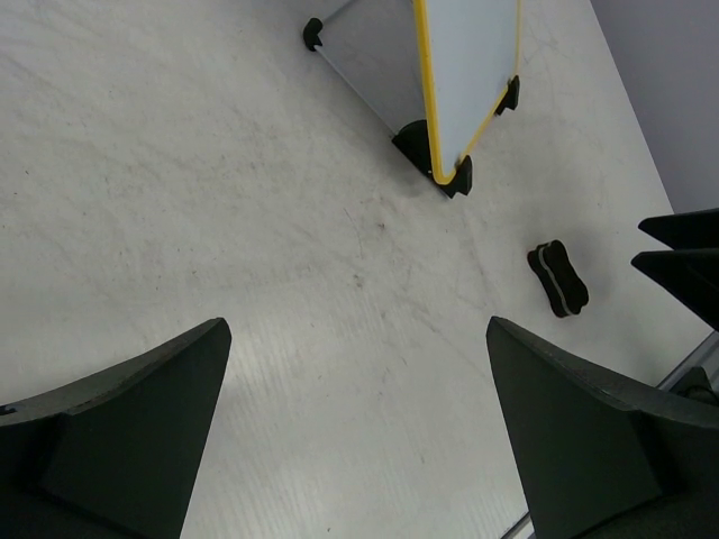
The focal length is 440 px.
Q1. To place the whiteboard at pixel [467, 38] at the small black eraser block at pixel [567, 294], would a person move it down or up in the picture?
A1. down

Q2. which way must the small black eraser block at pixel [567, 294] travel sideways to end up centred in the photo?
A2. left

